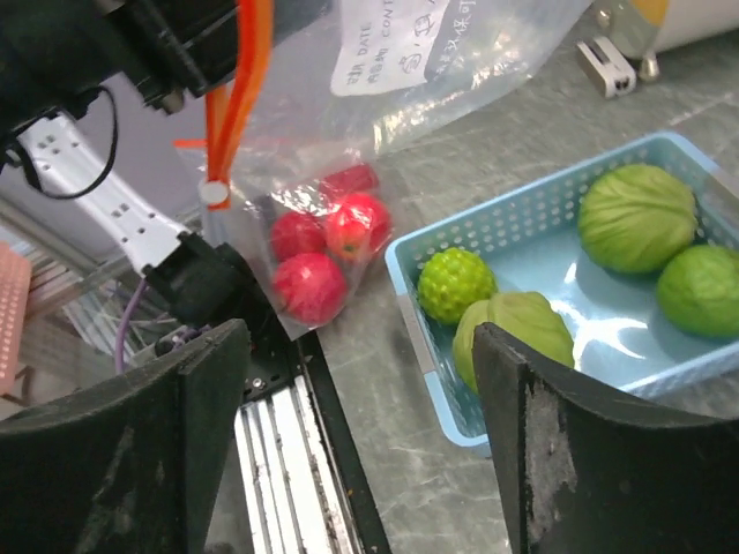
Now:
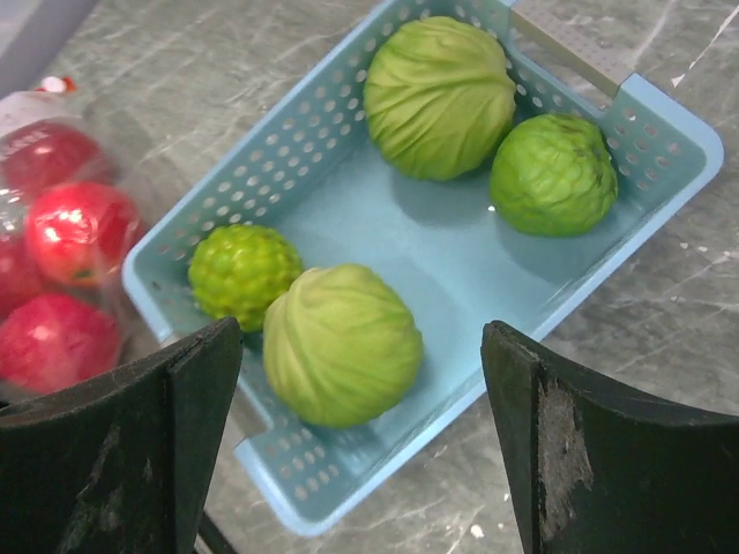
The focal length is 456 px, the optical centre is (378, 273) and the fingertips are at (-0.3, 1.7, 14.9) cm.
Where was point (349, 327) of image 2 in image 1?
[534, 325]
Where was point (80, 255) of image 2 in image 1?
[359, 234]
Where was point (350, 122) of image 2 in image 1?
[561, 218]
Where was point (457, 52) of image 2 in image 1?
[663, 188]
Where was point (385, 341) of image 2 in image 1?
[555, 344]
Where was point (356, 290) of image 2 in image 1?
[543, 307]
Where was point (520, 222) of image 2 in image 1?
[675, 311]
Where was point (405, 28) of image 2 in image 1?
[628, 166]
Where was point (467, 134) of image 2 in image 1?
[652, 240]
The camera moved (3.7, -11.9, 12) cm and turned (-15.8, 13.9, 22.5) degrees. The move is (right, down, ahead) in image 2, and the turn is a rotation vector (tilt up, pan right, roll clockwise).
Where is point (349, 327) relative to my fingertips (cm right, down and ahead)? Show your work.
Same point in image 1: (534, 325)
Lens distortion: small
Corrected for the turn = (534, 325) rotated by (15.8, -13.9, -22.5) degrees = (405, 161)
Shift in y = 161 - 327 = -166 px
Pixels from centre = 161 - 273 = -112 px
Depth = (focal length · move down - pixels from centre · move ahead) / shift = (456 · (-11.9) - (-112) · 12) / (-166) = (-5426.4 - (-1344)) / (-166) = -4082.4 / (-166) = 24.6 cm
Right of the camera = (x - centre x) · depth / focal length = (349 - 378) · 24.6 / 456 = -1.6 cm
Down from the camera = (y - centre y) · depth / focal length = (327 - 273) · 24.6 / 456 = 2.9 cm
Offset = (right, down, depth) - fingertips = (-1.6, 2.9, 24.6) - (-0.3, 1.7, 14.9) = (-1.3, 1.2, 9.7) cm
Between the fingers? no
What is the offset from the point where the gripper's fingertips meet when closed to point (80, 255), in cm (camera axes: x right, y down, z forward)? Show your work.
Same point in image 1: (359, 234)
Lens distortion: small
Corrected for the turn = (359, 234) rotated by (15.8, -13.9, -22.5) degrees = (200, 134)
Shift in y = 134 - 255 = -121 px
Pixels from centre = 134 - 273 = -139 px
Depth = (focal length · move down - pixels from centre · move ahead) / shift = (456 · (-11.9) - (-139) · 12) / (-121) = (-5426.4 - (-1668)) / (-121) = -3758.4 / (-121) = 31.1 cm
Right of the camera ≈ -20.6 cm
Down from the camera ≈ -1.3 cm
Offset = (right, down, depth) - fingertips = (-20.6, -1.3, 31.1) - (-0.3, 1.7, 14.9) = (-20.3, -3.0, 16.2) cm
Between the fingers? no
